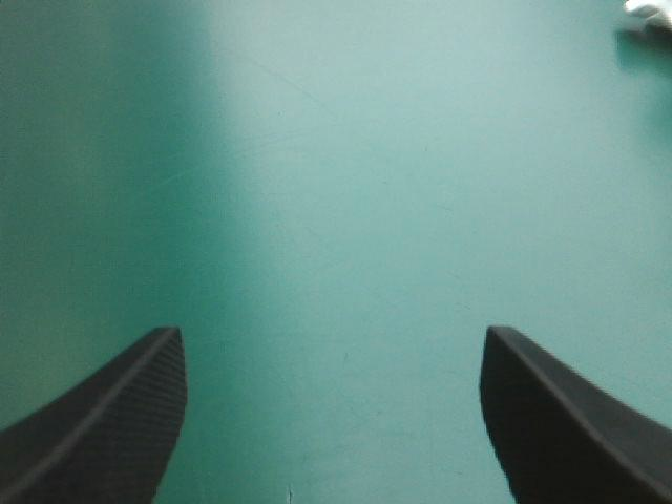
Input: How far from the camera would you say the spot at pixel column 49, row 462 is in millimetres? No need to be exact. Write numbers in words.
Output: sixty-seven millimetres
Input: Depth of the spot at pixel column 147, row 371 from the viewer in millimetres? No need to be exact. Write numbers in words.
Output: ninety-eight millimetres
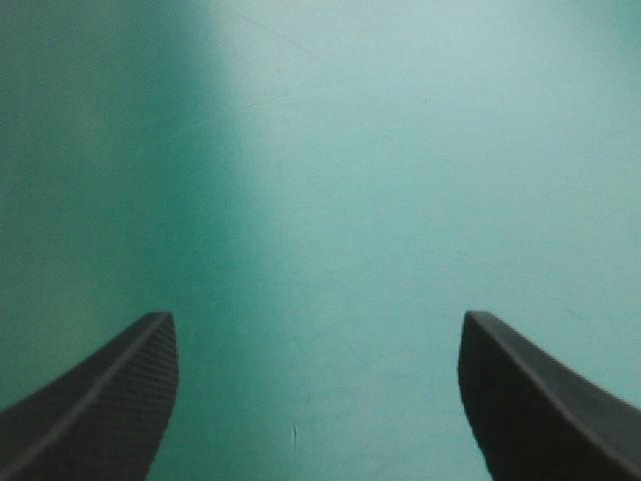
Input: How far from the camera would you say the spot at pixel column 72, row 247 is in millimetres? No need to be exact. Write numbers in words.
Output: two hundred eighty-six millimetres
Input: Depth of the spot at pixel column 462, row 137 from the viewer in millimetres? No need to be exact. Write numbers in words.
Output: three hundred thirty-eight millimetres
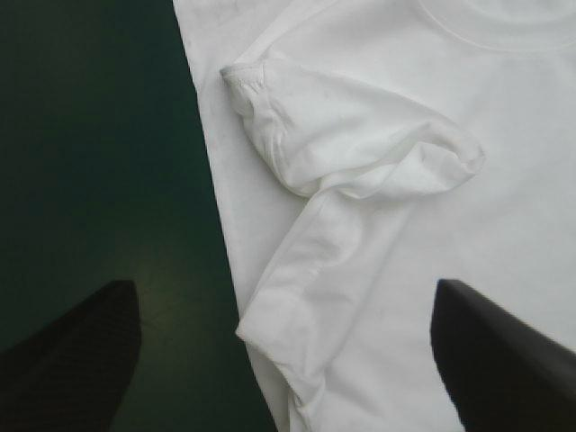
Input: How far from the camera would you say the spot at pixel column 103, row 334 is in millimetres? No need to be exact. Write numbers in words.
Output: ninety-eight millimetres
Input: Depth of the spot at pixel column 538, row 151 from the viewer in millimetres? No need to be exact. Write numbers in words.
Output: two hundred eighty millimetres
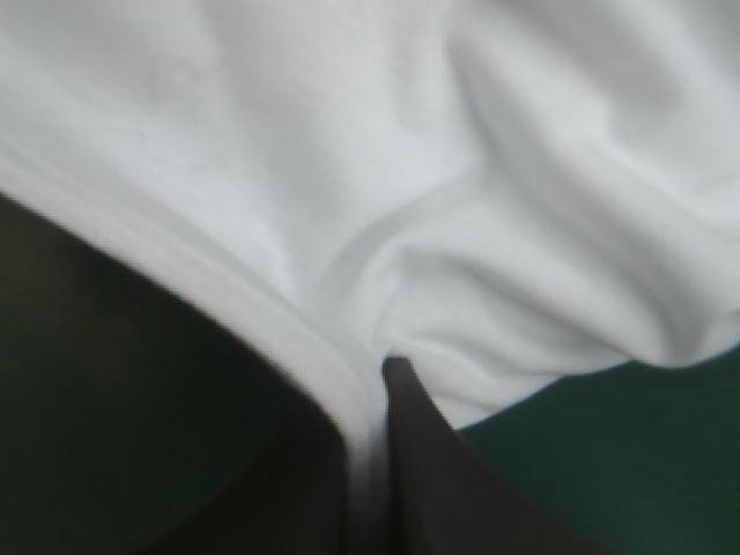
Input: How far from the camera would you say the spot at pixel column 217, row 177 is in millimetres? No need to be exact. Write numbers in words.
Output: one hundred twenty-five millimetres
Input: Depth of the spot at pixel column 220, row 61 from the viewer in millimetres? No need to be exact. Write numbers in words.
Output: one hundred eighteen millimetres
